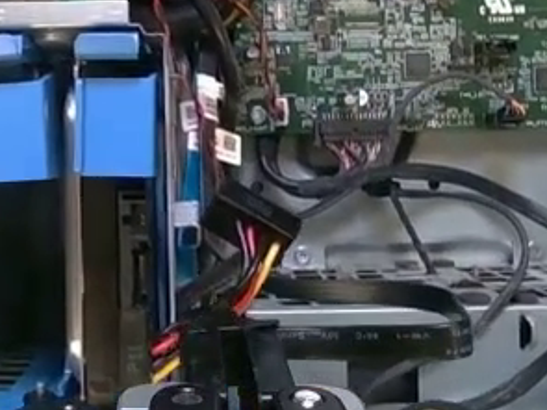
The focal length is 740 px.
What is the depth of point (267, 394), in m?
0.122
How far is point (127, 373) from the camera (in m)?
0.196
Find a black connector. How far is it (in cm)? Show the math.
Pixel: (236, 205)
Edge pixels: (213, 200), (287, 243)
Size in the image = sqrt((287 - 213)^2 + (243 - 200)^2) = 86 px
Actual size: about 2.2 cm
Depth = focal length * actual size / size in the image = 740 * 2.2 / 86 = 18.9 cm
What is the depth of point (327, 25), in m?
0.329
